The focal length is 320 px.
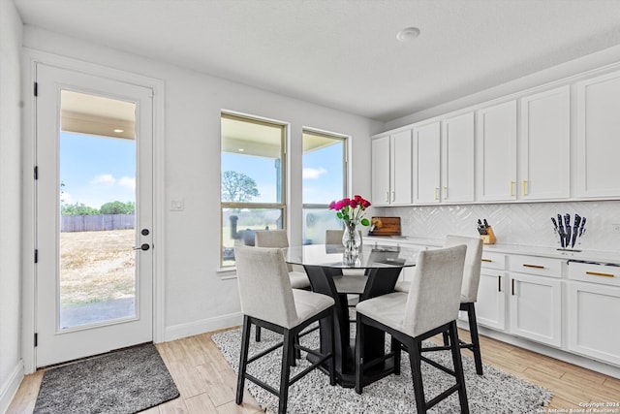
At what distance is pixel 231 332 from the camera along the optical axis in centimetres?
317

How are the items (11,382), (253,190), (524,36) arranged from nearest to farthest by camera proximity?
(11,382) → (524,36) → (253,190)

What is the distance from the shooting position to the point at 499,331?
2.94 metres

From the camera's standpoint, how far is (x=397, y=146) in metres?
4.35

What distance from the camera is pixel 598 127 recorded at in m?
2.61

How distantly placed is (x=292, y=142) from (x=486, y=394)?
3.03 m

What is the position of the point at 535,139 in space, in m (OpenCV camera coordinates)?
(2.12, -0.64, 2.98)

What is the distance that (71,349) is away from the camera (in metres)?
2.54

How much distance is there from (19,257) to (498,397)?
11.3ft

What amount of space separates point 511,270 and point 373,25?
241 centimetres

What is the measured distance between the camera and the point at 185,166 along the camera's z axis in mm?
3100

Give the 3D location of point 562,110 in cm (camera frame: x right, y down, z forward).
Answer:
(223, -86, 280)

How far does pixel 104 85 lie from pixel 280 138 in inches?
72.5

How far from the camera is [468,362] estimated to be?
249 centimetres

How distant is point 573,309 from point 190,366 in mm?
3035

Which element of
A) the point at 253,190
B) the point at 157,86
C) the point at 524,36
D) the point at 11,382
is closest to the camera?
the point at 11,382

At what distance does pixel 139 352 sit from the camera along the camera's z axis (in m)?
2.70

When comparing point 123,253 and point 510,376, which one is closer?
point 510,376

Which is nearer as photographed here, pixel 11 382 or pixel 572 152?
pixel 11 382

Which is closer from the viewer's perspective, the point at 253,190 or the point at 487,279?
the point at 487,279

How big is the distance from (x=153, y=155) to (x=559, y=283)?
365 cm

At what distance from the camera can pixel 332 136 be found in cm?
443

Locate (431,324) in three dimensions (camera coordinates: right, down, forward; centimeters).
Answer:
(67, 65, 175)
